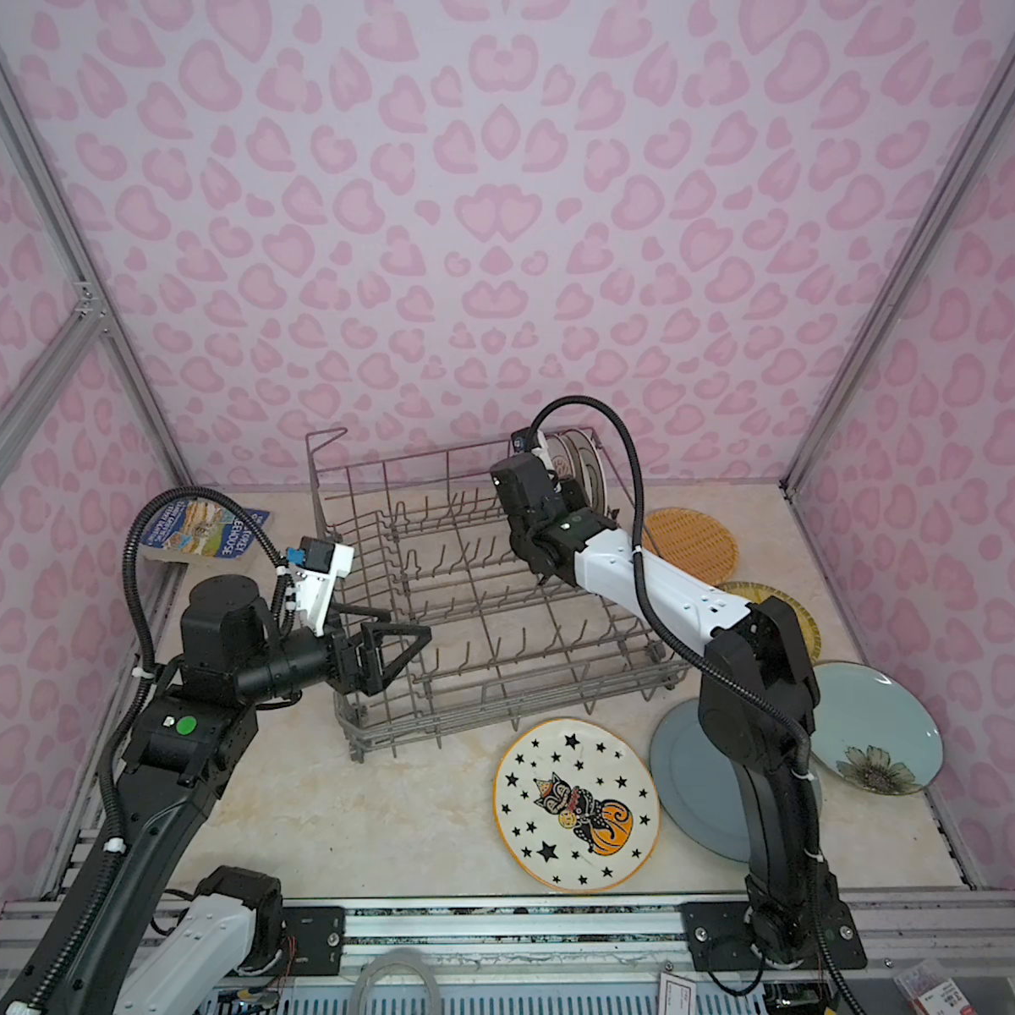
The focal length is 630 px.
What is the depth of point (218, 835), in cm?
83.7
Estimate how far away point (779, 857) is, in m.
0.623
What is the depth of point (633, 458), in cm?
70.1
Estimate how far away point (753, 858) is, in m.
0.660
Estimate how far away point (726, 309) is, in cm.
99.3
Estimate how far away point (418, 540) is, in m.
1.113
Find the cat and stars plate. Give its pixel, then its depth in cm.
(577, 809), 83.7 cm
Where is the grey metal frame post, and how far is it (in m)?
(92, 293), 0.920 m
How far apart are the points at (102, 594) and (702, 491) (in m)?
1.073
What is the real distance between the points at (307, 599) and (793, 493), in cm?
105.1
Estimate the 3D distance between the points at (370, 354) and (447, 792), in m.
0.689
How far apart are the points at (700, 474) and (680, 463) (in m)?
0.066
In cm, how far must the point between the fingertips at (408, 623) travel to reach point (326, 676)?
10.6
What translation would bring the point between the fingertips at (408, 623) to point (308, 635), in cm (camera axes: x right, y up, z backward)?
-9.0, -0.2, 7.0
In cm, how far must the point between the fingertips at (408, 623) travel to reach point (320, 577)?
11.5
